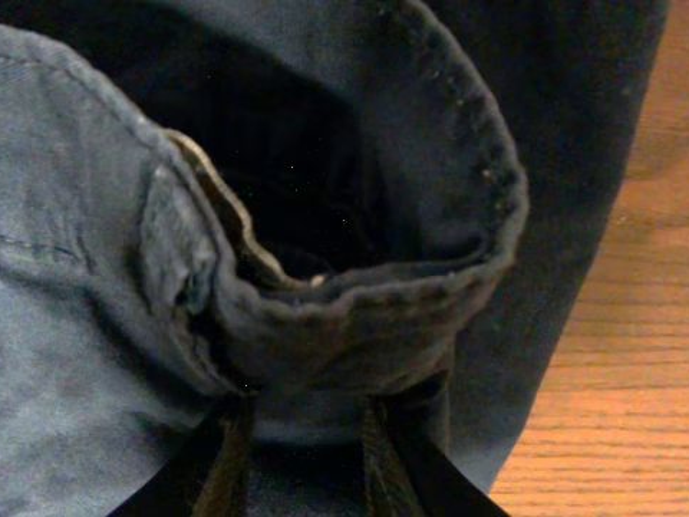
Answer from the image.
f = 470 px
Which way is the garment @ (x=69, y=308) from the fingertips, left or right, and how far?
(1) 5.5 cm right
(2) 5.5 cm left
2
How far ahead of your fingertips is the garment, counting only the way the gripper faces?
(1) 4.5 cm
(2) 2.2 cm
2
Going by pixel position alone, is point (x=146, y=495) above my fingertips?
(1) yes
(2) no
2
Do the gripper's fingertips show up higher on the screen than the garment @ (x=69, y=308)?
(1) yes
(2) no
2
